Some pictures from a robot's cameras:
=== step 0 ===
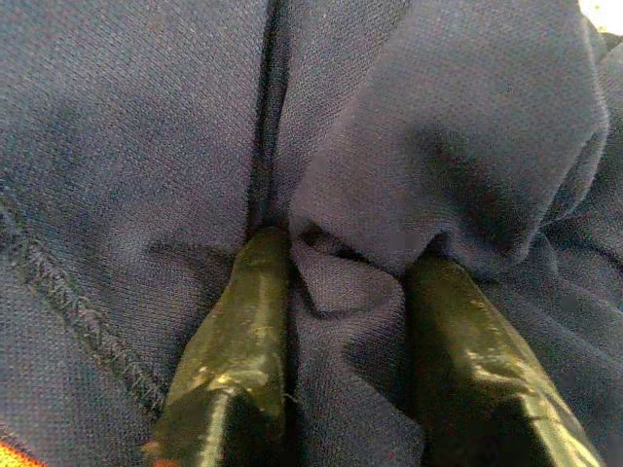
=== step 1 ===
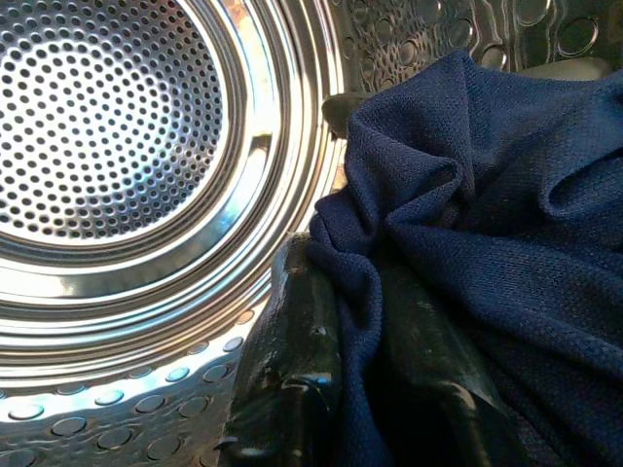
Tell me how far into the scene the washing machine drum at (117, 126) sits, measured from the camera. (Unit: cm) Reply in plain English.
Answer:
Roughly 45 centimetres.
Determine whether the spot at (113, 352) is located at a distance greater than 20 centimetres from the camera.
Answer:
yep
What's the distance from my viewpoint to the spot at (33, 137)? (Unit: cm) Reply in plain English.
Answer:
Roughly 42 centimetres from the viewpoint.
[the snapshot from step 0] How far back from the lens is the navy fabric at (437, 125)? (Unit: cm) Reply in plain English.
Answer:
Somewhere near 6 centimetres.
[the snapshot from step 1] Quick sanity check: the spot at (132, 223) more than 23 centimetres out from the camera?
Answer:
yep
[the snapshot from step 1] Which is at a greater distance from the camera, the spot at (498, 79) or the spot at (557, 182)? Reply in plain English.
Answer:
The spot at (498, 79) is further.
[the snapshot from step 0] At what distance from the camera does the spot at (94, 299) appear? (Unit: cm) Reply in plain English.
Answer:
It's 7 centimetres away.
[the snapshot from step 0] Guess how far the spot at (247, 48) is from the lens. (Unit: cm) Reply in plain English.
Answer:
Close to 8 centimetres.
